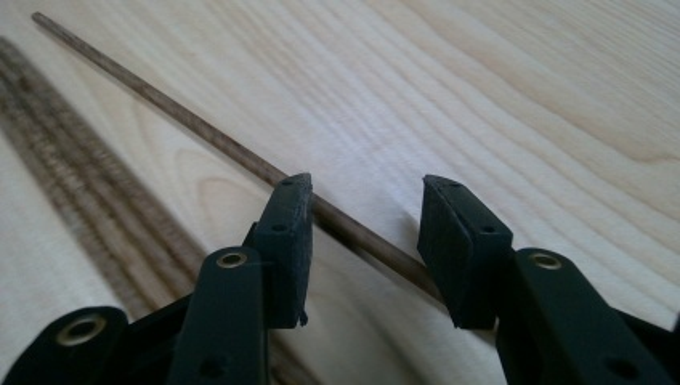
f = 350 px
Question: Camera-to-pixel (x=454, y=167) range? Tell me briefly.
Answer: The camera depth at pixel (x=454, y=167) is 121 mm.

Question: If you measured from the camera, would pixel (x=321, y=100) or pixel (x=146, y=284) be closer? Use a full sentence.
Answer: Looking at pixel (x=321, y=100) and pixel (x=146, y=284), what sits nearer the lens is pixel (x=146, y=284).

Question: Tell me how far into the scene pixel (x=579, y=186) sits, measured from the camera. Tell me briefly.
Answer: Looking through the camera, pixel (x=579, y=186) is about 119 mm away.

Question: When you look at this picture and think about how far things are from the camera, which would you say is nearer, pixel (x=291, y=161) or pixel (x=182, y=320)? Use a full sentence.
Answer: Between pixel (x=291, y=161) and pixel (x=182, y=320), the lens is nearest to pixel (x=182, y=320).

Question: Estimate how far pixel (x=321, y=100) lies from pixel (x=130, y=119) in the physical scene. Use a full sentence.
Answer: The real-world distance between pixel (x=130, y=119) and pixel (x=321, y=100) is approximately 70 mm.

